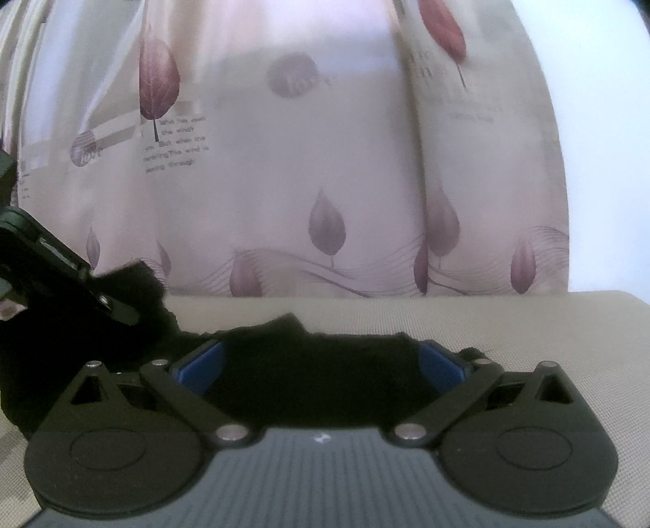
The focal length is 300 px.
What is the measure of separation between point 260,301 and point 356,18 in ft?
1.475

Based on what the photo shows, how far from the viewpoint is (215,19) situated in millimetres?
329

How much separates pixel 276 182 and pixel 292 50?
0.203 metres

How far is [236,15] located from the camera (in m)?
0.334

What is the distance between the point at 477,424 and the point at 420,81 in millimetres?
363

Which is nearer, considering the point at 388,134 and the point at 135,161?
the point at 388,134

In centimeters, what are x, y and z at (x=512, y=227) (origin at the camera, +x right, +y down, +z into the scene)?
(26.4, -5.8, 35.9)

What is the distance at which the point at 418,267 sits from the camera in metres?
0.416

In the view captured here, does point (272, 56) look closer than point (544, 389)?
No

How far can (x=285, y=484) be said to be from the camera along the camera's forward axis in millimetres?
42

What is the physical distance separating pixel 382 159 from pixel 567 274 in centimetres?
34.9

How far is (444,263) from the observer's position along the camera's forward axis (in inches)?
15.22

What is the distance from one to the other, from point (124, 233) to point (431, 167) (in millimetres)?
536

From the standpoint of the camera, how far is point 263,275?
464 mm

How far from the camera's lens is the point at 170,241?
0.454 metres

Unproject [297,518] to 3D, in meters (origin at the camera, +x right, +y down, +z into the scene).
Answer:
(-0.004, 0.038, 0.035)

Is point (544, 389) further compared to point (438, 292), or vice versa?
point (438, 292)

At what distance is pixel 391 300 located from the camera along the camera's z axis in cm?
41.7

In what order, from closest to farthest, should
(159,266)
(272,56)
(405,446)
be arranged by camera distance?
(405,446) → (272,56) → (159,266)

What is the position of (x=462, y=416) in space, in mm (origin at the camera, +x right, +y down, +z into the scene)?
(33, 35, 60)

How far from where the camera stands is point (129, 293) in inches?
8.42

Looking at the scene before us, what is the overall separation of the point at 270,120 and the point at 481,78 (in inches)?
11.58

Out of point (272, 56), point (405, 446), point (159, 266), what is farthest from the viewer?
point (159, 266)
